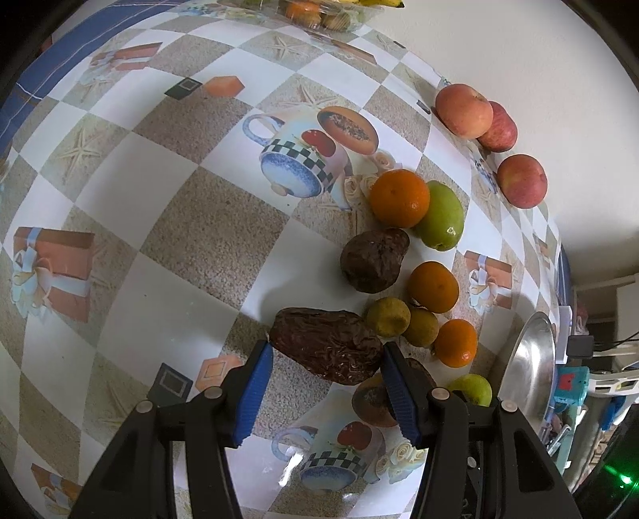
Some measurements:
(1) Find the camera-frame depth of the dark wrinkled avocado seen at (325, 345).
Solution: 10.7 centimeters.
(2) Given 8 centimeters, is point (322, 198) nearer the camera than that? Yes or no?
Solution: No.
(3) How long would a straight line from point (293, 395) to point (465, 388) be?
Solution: 12.4 centimeters.
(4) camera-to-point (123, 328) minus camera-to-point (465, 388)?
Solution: -5.1 centimeters.
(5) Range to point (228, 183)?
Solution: 12.8 centimeters.
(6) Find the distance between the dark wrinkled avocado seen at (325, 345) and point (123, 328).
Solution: 10.7 centimeters.
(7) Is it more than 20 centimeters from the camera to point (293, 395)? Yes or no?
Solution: No.
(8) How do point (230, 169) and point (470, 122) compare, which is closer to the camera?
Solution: Point (230, 169).
